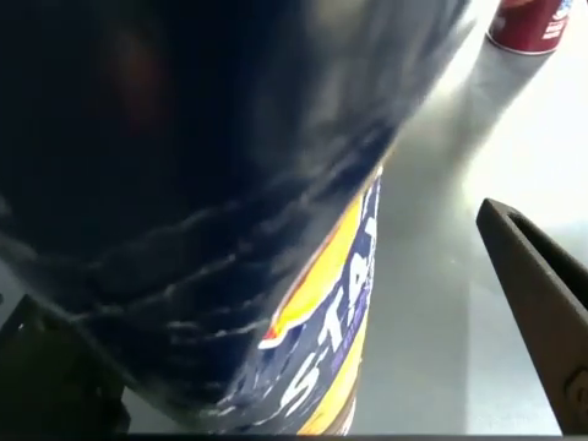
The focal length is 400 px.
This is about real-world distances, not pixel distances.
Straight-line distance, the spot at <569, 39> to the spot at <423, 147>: 227 mm.
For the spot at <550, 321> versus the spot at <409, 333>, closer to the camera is the spot at <550, 321>.
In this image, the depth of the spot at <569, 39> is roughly 398 mm.
